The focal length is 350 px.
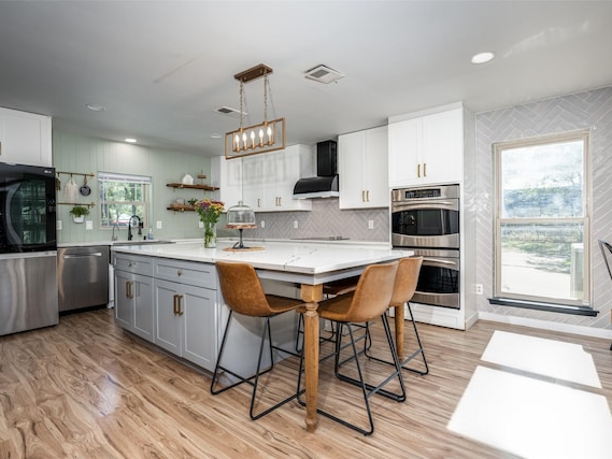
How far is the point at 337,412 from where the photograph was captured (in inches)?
81.0

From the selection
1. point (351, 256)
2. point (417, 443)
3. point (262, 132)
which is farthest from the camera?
point (262, 132)

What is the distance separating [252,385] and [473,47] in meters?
2.91

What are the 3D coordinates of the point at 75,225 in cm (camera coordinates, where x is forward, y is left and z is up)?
(488, 325, 6)

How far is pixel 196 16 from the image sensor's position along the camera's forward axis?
83.8 inches

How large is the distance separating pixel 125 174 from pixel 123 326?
2888 millimetres

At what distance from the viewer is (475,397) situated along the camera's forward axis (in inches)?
87.0

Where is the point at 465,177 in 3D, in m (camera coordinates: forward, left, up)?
(3.72, -1.71, 0.56)

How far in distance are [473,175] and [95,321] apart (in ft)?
15.6

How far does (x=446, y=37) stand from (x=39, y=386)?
3736 mm

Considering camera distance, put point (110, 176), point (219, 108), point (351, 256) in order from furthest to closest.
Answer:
point (110, 176)
point (219, 108)
point (351, 256)

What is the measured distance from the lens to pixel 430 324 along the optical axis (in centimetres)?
390

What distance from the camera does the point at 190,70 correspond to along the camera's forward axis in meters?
2.87

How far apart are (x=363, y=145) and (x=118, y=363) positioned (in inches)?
149

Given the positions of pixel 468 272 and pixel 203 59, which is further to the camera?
pixel 468 272

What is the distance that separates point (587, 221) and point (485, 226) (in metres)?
0.92

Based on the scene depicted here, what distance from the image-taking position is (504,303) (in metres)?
3.85

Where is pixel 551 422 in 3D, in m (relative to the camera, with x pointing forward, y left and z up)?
(1.92, -1.36, -1.08)

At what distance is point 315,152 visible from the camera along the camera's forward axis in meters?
5.79

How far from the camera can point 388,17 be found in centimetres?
216

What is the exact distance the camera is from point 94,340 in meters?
3.40

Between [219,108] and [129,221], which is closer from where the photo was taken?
[219,108]

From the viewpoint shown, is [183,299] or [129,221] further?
[129,221]
